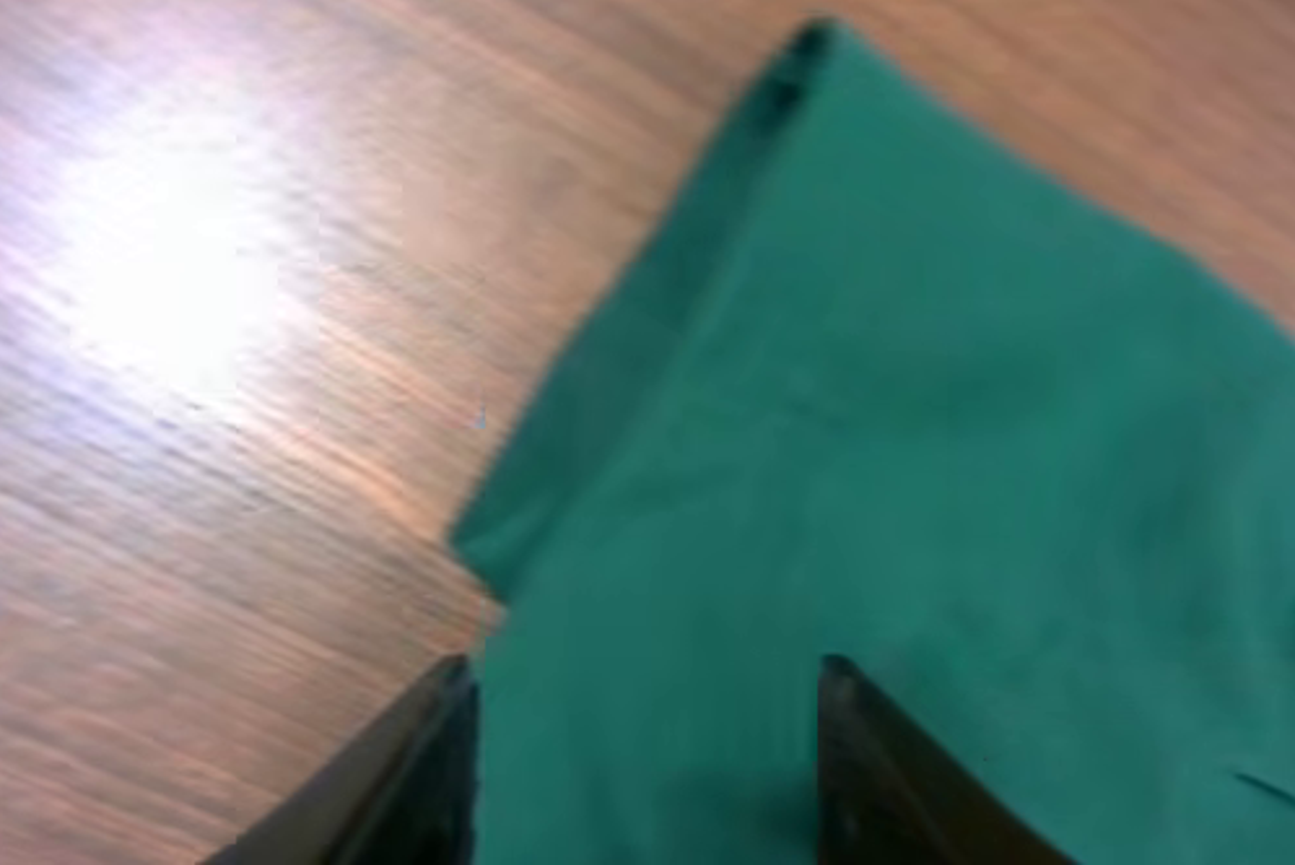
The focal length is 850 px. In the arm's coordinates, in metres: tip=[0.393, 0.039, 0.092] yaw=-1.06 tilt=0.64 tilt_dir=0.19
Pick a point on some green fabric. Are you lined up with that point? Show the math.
Green fabric: pixel (925, 440)
Going straight down, the gripper lands at: (550, 611)
Gap right in the picture ~ 0.093 m
Gap up in the picture ~ 0.041 m
Picture right, in the arm's axes = (cos(yaw), sin(yaw)) = (cos(-1.06), sin(-1.06)) = (0.489, -0.872)
Picture up, in the arm's axes = (-sin(yaw), cos(yaw)) = (0.872, 0.489)
Move = gap right * picture right + gap up * picture up = 0.093 * (0.489, -0.872) + 0.041 * (0.872, 0.489) = (0.081, -0.061) m
Target = tip + move = (0.393, 0.039) + (0.081, -0.061) = (0.474, -0.022) m
Distance to move = sqrt(0.081**2 + (-0.061)**2) = 0.101 m
Lined up (within 0.02 m)? 0.101 >= 0.02, so no
